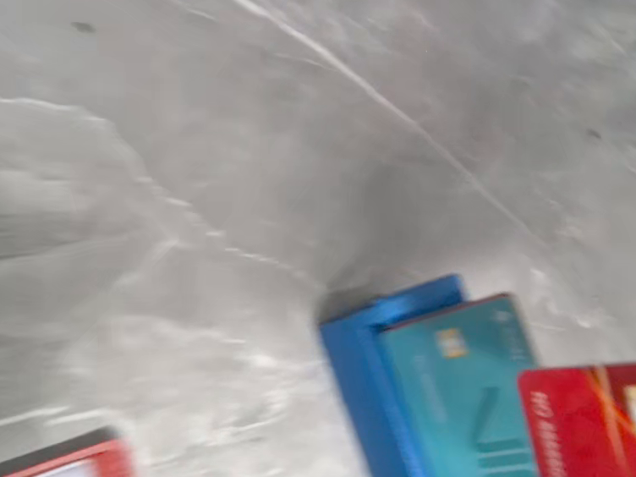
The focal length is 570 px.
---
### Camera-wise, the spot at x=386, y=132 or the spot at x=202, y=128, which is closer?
spot at x=202, y=128

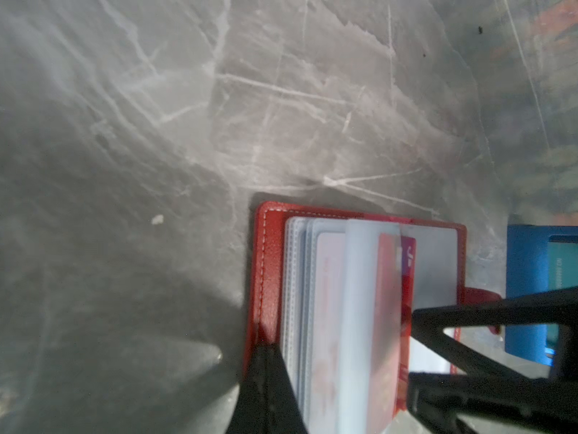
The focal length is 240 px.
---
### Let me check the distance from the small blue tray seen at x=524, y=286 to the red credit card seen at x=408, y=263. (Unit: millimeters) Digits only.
159

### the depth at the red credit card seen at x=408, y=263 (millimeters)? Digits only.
133

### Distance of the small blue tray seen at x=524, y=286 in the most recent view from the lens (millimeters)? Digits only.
217

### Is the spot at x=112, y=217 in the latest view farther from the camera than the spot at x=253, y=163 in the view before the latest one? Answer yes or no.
No.

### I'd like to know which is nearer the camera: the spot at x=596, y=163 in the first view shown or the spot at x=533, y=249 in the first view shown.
spot at x=533, y=249 in the first view shown

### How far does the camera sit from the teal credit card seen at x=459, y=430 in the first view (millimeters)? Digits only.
227

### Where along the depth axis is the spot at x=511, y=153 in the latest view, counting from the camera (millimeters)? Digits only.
228

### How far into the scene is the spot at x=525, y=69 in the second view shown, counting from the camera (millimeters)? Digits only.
243

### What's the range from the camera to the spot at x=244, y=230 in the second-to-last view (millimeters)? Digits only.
236

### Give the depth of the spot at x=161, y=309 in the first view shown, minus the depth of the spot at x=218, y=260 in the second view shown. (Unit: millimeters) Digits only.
119

